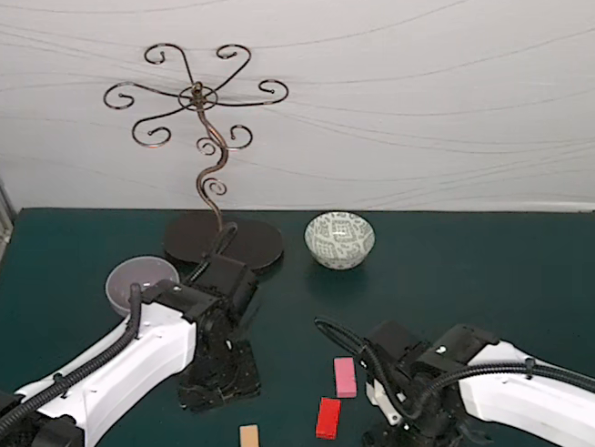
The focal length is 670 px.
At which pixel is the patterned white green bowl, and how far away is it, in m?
(337, 239), 1.189 m
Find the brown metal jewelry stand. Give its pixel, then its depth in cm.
(248, 243), 117.9 cm
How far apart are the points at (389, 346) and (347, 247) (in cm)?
47.9
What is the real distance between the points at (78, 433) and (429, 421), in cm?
34.5
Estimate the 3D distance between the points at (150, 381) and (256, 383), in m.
0.232
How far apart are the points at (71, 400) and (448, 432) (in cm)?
41.6
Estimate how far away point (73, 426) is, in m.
0.485
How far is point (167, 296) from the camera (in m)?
0.662
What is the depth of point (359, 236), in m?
1.172
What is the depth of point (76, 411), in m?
0.499
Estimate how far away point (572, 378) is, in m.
0.562
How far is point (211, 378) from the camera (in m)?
0.764
